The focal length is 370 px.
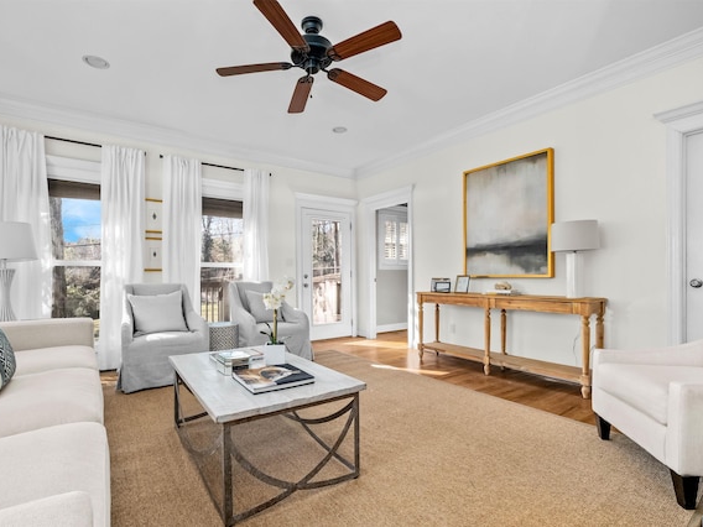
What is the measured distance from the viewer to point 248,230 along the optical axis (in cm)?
483

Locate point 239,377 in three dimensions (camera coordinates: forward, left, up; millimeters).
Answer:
(1879, 573, -582)

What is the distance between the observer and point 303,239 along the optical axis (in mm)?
5520

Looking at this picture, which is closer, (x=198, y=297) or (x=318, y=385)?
(x=318, y=385)

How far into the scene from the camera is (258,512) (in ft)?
5.10

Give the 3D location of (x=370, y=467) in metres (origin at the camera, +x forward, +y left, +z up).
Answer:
(1.93, -0.10, -1.05)

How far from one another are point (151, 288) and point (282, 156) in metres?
2.53

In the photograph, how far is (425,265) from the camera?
487 centimetres

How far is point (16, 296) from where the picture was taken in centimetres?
338

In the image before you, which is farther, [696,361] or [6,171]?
[6,171]

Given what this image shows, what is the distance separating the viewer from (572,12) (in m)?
2.42

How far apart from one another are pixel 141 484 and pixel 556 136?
4.08 m

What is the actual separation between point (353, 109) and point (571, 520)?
3.53m

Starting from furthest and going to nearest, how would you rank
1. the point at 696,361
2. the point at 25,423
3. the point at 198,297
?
1. the point at 198,297
2. the point at 696,361
3. the point at 25,423

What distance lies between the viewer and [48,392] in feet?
5.17

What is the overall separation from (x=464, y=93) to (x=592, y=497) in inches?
125

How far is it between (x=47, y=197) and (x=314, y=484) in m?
3.81

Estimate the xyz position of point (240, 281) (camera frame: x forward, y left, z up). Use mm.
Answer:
(4576, 1379, -222)

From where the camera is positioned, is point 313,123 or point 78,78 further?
point 313,123

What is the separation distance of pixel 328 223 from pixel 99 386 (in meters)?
4.21

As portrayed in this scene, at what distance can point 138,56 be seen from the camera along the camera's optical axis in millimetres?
2770

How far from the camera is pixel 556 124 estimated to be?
3550 mm

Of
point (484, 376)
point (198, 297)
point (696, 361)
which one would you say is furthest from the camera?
point (198, 297)
